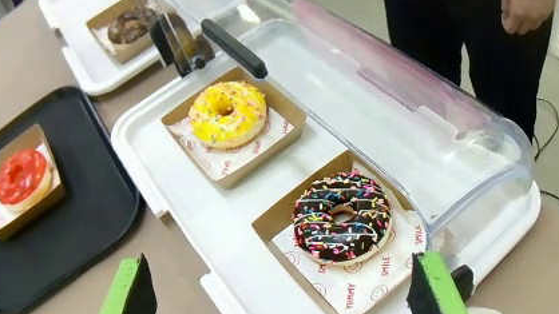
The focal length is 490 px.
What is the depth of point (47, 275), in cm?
49.9
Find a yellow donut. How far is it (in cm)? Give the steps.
Location: (229, 112)
Edge pixels: (189, 114), (266, 114)
Span in pixels = 266 - 189 = 77 px
True span: about 9.5 cm
Distance = focal length * true span / span in pixels = 490 * 9.5 / 77 = 60.5 cm
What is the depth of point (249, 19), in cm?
50.6
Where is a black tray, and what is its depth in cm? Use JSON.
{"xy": [19, 270], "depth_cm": 51.0}
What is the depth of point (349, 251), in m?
0.424
